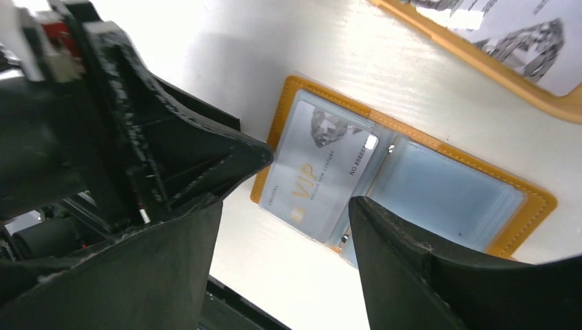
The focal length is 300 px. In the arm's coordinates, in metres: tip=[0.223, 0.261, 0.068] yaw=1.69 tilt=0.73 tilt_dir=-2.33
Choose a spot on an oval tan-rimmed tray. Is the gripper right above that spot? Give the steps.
Oval tan-rimmed tray: pixel (480, 63)
Where the gripper would land: (321, 171)
Error right in the picture ≈ 0.074 m
Error up in the picture ≈ 0.067 m
Picture right, in the arm's axes = (cos(yaw), sin(yaw)) = (cos(1.69), sin(1.69)) = (-0.119, 0.993)
Picture up, in the arm's axes = (-sin(yaw), cos(yaw)) = (-0.993, -0.119)
Move = error right × picture right + error up × picture up = 0.074 × (-0.119, 0.993) + 0.067 × (-0.993, -0.119) = (-0.075, 0.066) m
Goal = tip + move = (0.223, 0.261) + (-0.075, 0.066) = (0.148, 0.327) m
Distance to move = √((-0.075)² + 0.066²) = 0.100 m
Lined up (within 0.02 m)? 0.100 ≥ 0.02, so no
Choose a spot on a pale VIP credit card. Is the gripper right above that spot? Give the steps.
Pale VIP credit card: pixel (319, 175)
Where the gripper would land: (321, 171)
Error right in the picture ≈ -0.001 m
Error up in the picture ≈ -0.003 m
Picture right, in the arm's axes = (cos(yaw), sin(yaw)) = (cos(1.69), sin(1.69)) = (-0.119, 0.993)
Picture up, in the arm's axes = (-sin(yaw), cos(yaw)) = (-0.993, -0.119)
Move = error right × picture right + error up × picture up = -0.001 × (-0.119, 0.993) + (-0.003) × (-0.993, -0.119) = (0.003, -0.001) m
Goal = tip + move = (0.223, 0.261) + (0.003, -0.001) = (0.226, 0.260) m
Distance to move = √(0.003² + (-0.001)²) = 0.003 m
Lined up (within 0.02 m)? 0.003 < 0.02, so yes
